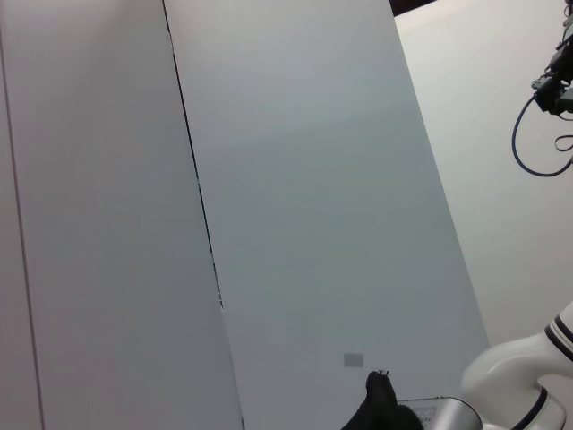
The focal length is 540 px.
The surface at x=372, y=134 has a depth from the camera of 91.2cm.
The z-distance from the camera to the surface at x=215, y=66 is 101.4cm.
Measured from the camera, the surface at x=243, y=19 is 100.9cm away.
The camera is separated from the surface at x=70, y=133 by 69.8cm.
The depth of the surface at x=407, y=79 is 91.0cm.
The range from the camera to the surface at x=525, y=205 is 211.0cm.
